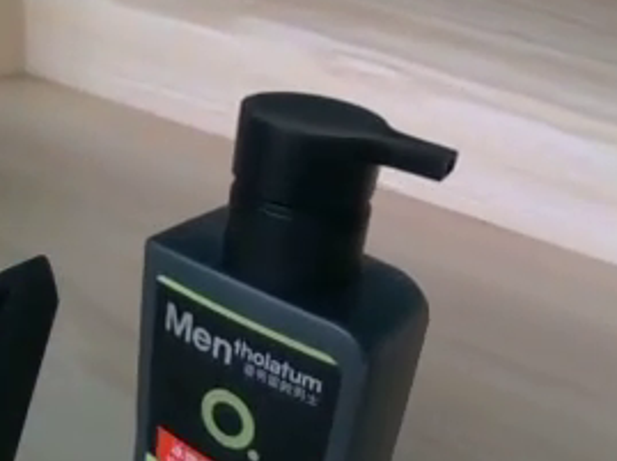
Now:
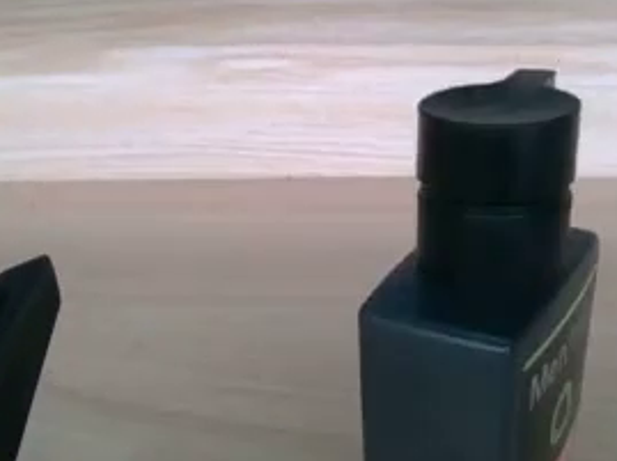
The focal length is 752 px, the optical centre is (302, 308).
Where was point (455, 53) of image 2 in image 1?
[553, 114]
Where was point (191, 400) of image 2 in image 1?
hidden
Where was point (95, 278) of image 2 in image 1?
[147, 207]
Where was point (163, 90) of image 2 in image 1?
[281, 66]
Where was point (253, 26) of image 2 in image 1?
[376, 31]
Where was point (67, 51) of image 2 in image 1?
[210, 6]
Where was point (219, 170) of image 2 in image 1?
hidden
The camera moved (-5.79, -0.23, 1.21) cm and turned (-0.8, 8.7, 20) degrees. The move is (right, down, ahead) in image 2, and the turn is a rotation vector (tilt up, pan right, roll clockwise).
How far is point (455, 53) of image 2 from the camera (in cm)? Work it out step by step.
Match in image 1: (553, 114)
Lens distortion: small
Corrected for the turn = (553, 114) rotated by (0.8, -8.7, -20) degrees = (354, 56)
Parallax in x = 354 - 455 = -101 px
Pixels from centre = 354 - 302 = 52 px
Depth = (focal length * move right - pixels from centre * move ahead) / parallax = (752 * (-5.79) - 52 * 1.21) / (-101) = (-4354.08 - 62.92) / (-101) = -4417 / (-101) = 43.7 cm
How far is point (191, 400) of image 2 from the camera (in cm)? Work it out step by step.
Match in image 1: hidden, so can't triangulate
Depth by eye ~ 30.6 cm
